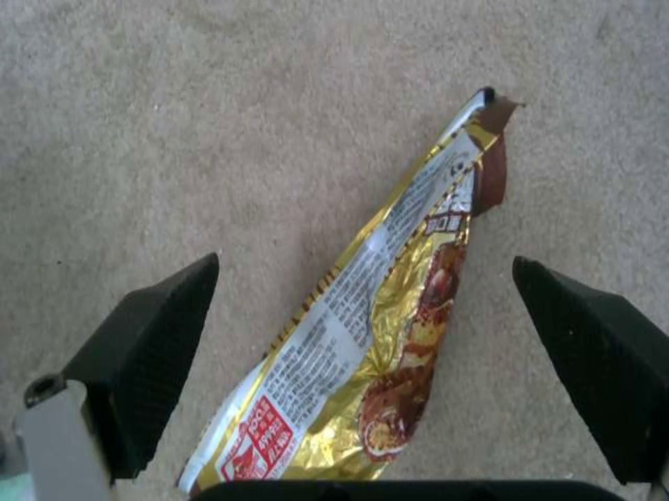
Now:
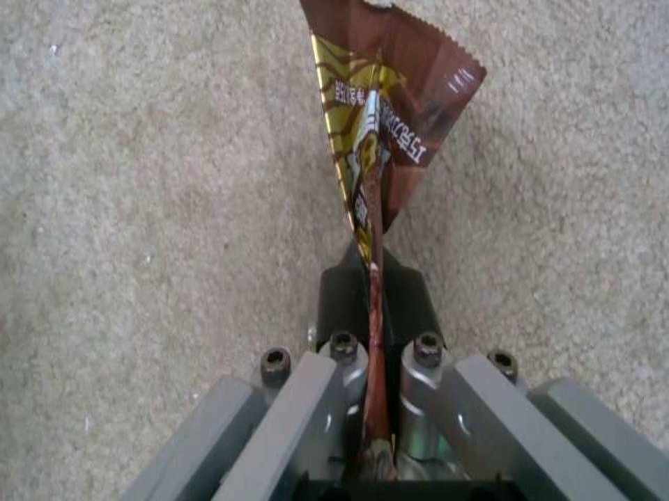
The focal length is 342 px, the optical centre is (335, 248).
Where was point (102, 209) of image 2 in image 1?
[188, 217]
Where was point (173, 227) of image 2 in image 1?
[238, 229]
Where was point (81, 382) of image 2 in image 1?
hidden
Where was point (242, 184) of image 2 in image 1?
[286, 198]
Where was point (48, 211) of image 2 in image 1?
[151, 219]
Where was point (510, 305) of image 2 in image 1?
[482, 282]
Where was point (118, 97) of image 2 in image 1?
[199, 139]
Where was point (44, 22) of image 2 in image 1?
[150, 90]
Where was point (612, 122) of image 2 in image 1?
[559, 147]
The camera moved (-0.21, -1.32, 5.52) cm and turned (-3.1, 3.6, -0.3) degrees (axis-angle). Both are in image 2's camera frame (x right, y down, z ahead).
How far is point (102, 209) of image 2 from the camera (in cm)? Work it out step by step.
Match in image 1: (188, 217)
Lens distortion: small, but non-square pixels can throw off triangulation
Depth ≈ 14.7 cm
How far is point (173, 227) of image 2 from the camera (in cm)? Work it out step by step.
Match in image 1: (238, 229)
Lens distortion: small
Corrected for the turn = (238, 229) rotated by (3.1, -3.6, 0.3) degrees = (214, 209)
Parallax in x = 214 − 173 = 41 px
Pixels from centre = 214 − 335 = -121 px
Depth = (focal length × move right − pixels from centre × move ahead) / parallax = (342 × (-0.21) − (-121) × 5.52) / 41 = (-71.82 − (-667.92)) / 41 = 596.1 / 41 = 14.5 cm
